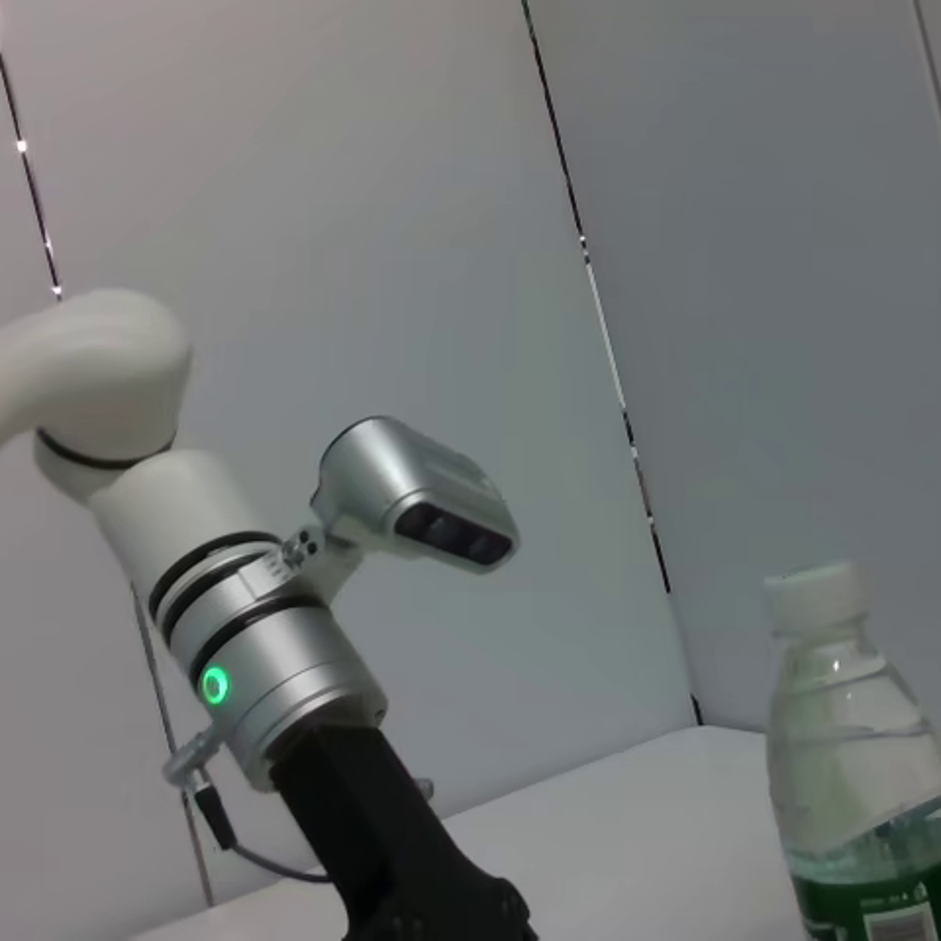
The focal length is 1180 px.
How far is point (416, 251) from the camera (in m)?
0.93
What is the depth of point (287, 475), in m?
0.87
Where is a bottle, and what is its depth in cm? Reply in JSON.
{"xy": [867, 818], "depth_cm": 37.9}
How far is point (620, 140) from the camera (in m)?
0.90
